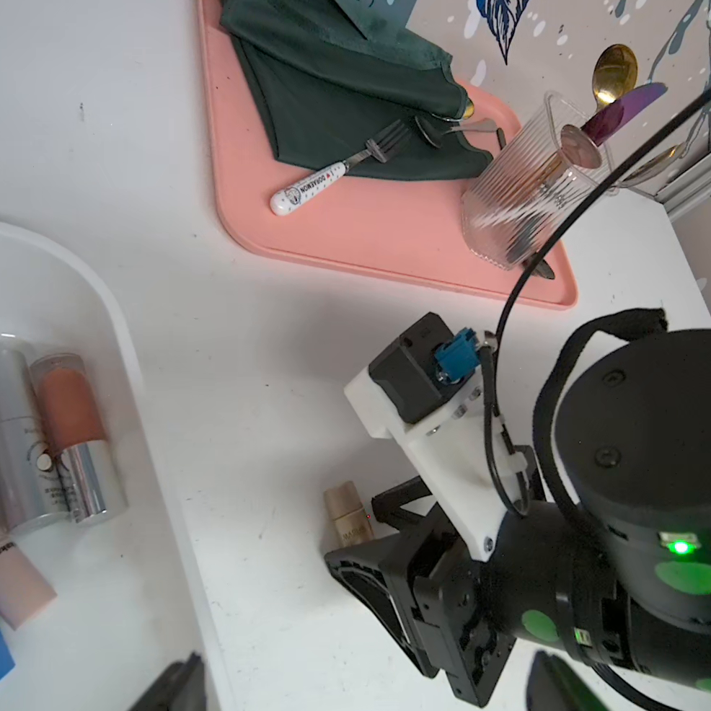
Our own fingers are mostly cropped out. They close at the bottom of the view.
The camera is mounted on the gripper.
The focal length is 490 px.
**In 3D, how far are the fingertips from the lipstick @ (347, 516) in metres? Number only.**
0.190

